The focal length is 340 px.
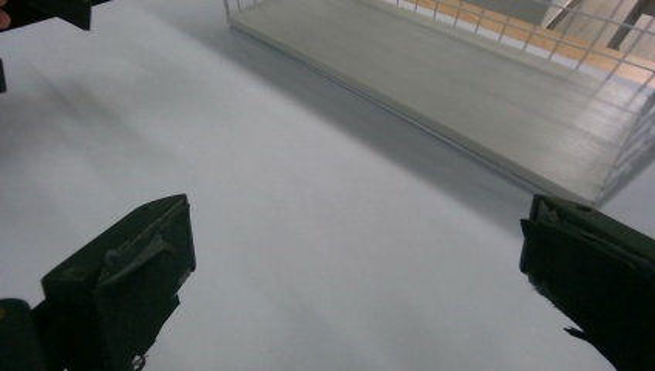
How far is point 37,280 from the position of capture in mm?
201

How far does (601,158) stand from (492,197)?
3.32 inches

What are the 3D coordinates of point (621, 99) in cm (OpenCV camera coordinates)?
(24.9, -7.3, 28.0)

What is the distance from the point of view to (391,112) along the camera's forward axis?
29.1 cm

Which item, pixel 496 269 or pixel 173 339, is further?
pixel 496 269

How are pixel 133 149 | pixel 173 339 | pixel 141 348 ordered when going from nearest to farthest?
pixel 141 348
pixel 173 339
pixel 133 149

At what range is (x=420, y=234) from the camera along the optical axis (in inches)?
8.58

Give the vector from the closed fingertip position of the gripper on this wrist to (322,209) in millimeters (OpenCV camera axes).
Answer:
(-12, 8, 119)

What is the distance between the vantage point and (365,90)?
298mm

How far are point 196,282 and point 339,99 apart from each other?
0.195 meters

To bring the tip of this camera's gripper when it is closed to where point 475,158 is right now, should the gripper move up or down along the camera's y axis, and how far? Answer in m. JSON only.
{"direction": "up", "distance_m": 0.030}

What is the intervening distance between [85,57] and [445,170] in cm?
38.1

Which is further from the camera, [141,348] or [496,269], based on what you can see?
[496,269]

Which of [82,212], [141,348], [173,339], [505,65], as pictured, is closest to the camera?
[141,348]

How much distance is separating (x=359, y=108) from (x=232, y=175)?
0.411ft

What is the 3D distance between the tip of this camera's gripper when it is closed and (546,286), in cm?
5.7

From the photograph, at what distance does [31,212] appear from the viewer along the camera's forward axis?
231mm

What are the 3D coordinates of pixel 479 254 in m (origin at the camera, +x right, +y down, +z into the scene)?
(0.096, 0.042, 0.208)

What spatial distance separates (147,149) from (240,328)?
169 millimetres

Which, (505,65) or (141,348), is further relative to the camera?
(505,65)

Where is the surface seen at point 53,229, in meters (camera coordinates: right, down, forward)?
(-0.183, 0.029, 0.223)

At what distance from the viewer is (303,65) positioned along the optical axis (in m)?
0.341

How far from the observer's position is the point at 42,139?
0.907ft

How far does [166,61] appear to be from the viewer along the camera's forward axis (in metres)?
0.350

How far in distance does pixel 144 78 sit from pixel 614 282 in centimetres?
37.8

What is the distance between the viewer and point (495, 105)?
276 millimetres

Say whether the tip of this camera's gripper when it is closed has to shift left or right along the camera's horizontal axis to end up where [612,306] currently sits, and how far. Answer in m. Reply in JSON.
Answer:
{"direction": "right", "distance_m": 0.047}
